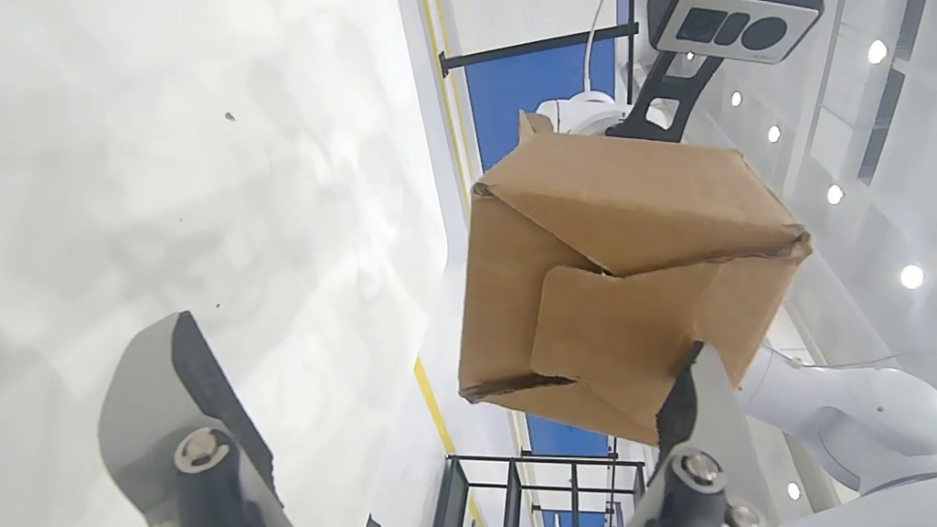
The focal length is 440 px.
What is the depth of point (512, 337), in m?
0.13
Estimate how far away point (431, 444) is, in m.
2.36
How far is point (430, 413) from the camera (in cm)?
238.4
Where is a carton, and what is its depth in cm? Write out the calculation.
Pixel: (622, 289)
Edge pixels: (468, 263), (778, 310)
Size in the image = √((778 − 468)² + (310 − 263)²) = 314 px
True size ≈ 8.1 cm
Distance from the camera = focal length × true size ÷ size in the image = 440 × 8.1 ÷ 314 = 11.4 cm
